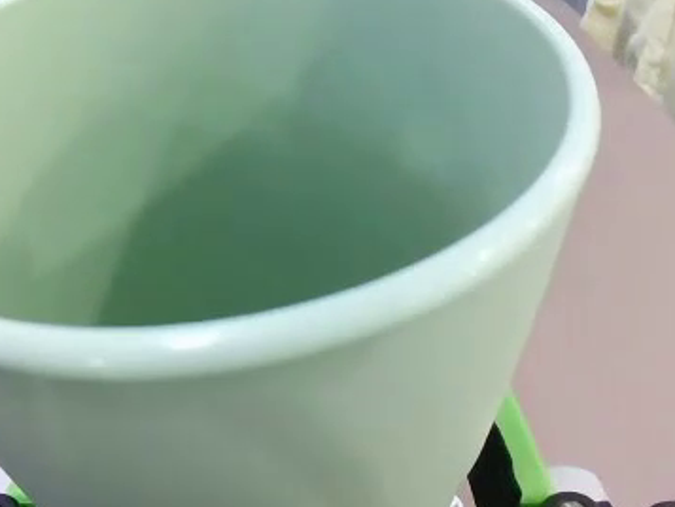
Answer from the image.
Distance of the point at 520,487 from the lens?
~10.3 centimeters
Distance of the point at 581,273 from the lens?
~26.6 centimeters
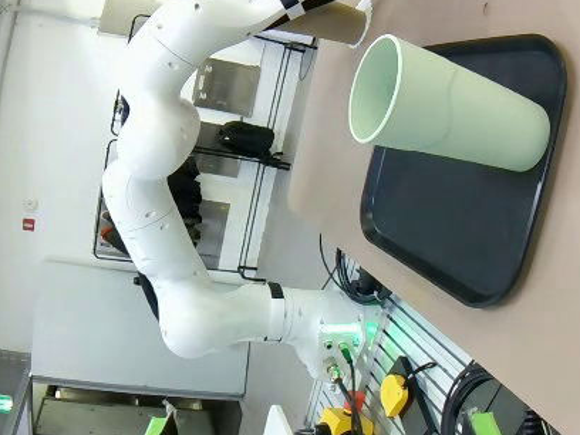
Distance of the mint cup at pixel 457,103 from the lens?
~37.1 centimeters
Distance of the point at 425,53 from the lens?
~37.3 centimeters
